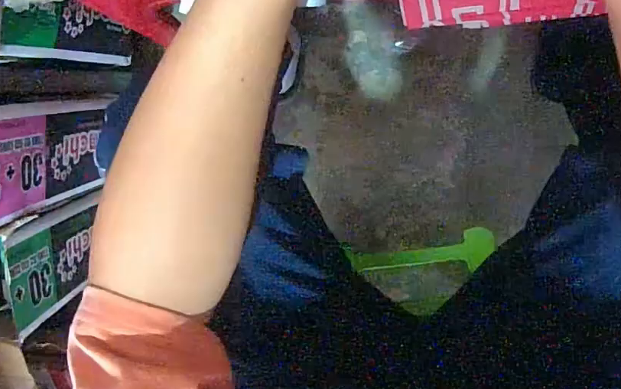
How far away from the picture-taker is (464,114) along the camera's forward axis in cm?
71.4

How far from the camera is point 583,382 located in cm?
30.0

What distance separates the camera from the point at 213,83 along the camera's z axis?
7.90 inches

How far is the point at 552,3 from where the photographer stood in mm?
237

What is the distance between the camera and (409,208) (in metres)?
0.75

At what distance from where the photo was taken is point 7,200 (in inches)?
15.00

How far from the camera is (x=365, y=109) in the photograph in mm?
738

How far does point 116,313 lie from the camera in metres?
0.21

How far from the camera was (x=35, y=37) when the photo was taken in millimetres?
381
